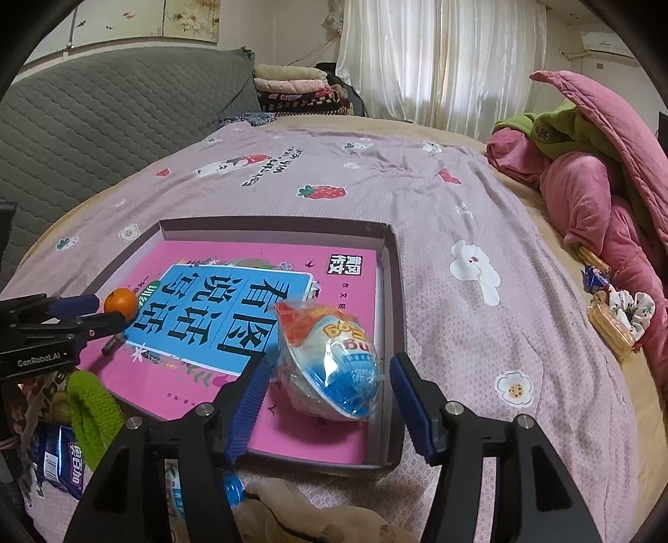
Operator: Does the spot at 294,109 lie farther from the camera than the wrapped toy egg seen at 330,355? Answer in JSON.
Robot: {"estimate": true}
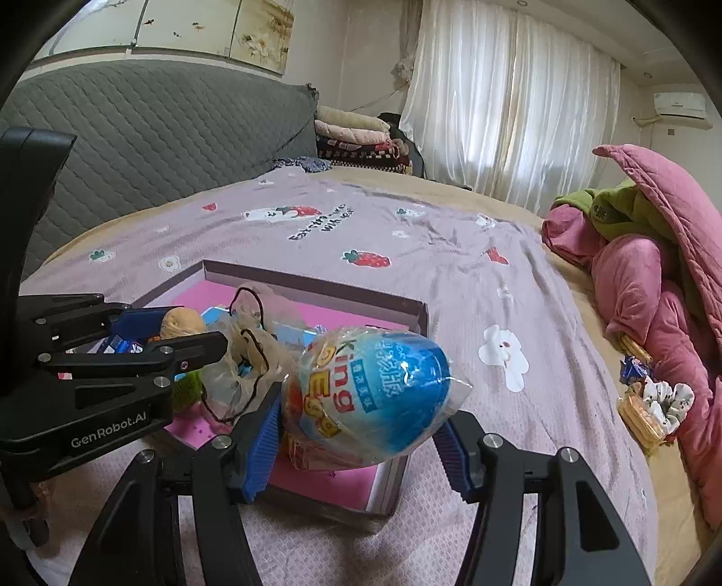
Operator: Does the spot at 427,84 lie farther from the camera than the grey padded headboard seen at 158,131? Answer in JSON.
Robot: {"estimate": true}
